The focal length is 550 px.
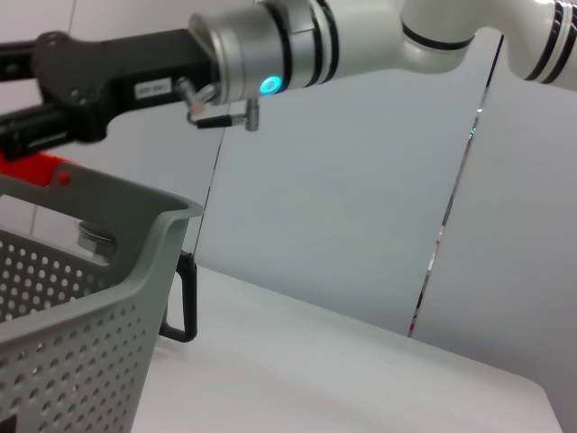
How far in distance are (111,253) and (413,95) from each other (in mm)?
553

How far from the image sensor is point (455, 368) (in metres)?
0.77

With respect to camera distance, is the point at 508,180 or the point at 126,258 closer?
the point at 126,258

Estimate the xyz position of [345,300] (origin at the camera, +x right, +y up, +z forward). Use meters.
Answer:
(0.106, -0.136, 0.922)

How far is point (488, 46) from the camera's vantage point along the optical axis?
0.84m

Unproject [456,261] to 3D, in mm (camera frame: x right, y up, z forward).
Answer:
(277, -66, 878)

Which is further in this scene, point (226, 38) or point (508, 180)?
point (508, 180)

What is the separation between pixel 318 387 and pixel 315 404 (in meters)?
0.04

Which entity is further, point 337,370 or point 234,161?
point 234,161

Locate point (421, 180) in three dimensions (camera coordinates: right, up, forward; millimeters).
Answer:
(221, 62, 877)

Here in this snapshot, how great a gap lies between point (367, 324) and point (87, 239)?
0.48m

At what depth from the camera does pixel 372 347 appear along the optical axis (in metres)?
0.76

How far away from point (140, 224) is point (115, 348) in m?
0.11

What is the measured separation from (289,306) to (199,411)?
0.38 meters

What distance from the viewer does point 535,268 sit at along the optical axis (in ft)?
2.79

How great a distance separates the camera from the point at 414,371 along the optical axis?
718mm

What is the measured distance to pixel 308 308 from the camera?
86.2cm

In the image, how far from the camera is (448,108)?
85.8 centimetres

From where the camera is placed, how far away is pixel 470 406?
2.137ft

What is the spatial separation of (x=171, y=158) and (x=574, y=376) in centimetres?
69.2

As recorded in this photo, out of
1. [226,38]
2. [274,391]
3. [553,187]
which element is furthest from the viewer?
[553,187]

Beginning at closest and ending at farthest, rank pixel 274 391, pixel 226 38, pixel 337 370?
pixel 226 38 → pixel 274 391 → pixel 337 370

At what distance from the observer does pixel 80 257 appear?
396 millimetres
